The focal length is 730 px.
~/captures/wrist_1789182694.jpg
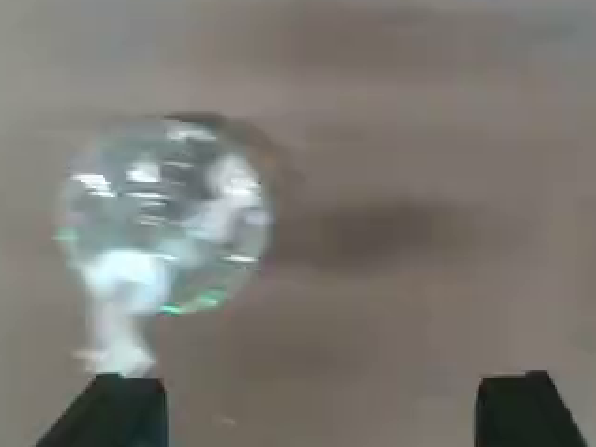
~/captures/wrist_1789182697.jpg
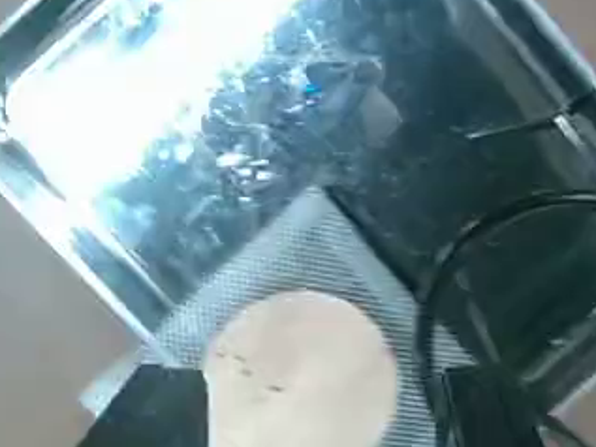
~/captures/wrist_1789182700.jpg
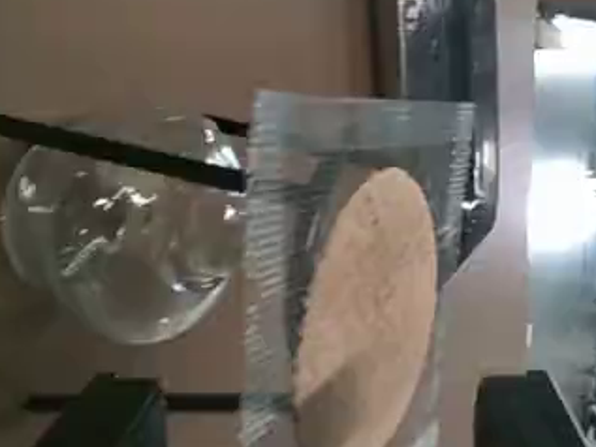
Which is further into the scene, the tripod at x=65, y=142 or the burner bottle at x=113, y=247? The burner bottle is further.
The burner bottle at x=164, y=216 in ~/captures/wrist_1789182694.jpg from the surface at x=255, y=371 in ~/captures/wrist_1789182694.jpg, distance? Looks like 8.8 centimetres.
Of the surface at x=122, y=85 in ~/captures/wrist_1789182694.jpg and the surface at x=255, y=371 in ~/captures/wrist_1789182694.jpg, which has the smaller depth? That would be the surface at x=122, y=85 in ~/captures/wrist_1789182694.jpg.
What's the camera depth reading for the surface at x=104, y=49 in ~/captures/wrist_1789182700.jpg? The depth is 27.3 centimetres.
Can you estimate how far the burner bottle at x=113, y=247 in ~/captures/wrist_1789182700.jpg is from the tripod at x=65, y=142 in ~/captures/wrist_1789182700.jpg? I get 4.8 centimetres.
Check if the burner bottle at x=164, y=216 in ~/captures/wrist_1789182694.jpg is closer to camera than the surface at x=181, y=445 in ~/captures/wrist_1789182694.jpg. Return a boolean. True
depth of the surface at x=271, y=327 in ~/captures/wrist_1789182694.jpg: Depth: 35.0 centimetres.
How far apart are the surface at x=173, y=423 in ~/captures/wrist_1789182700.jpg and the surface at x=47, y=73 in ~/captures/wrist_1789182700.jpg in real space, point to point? Around 16.2 centimetres, point to point.
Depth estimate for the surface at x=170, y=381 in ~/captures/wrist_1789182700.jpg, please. I'd estimate 32.8 centimetres.
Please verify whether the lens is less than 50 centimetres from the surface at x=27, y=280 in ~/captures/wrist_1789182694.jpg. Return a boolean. True
